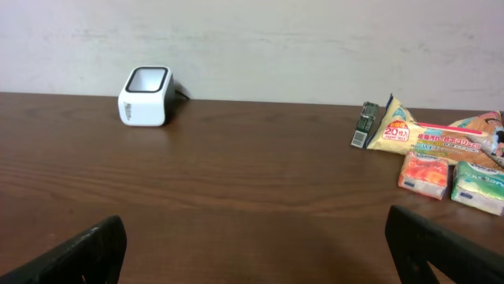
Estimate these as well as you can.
how far forward must the claw go to be level with the packet at (478, 181)
Answer: 21.0 cm
In which direction and by how much should the end effector translate sideways to align with the packet at (478, 181)?
Answer: 29.8 cm right
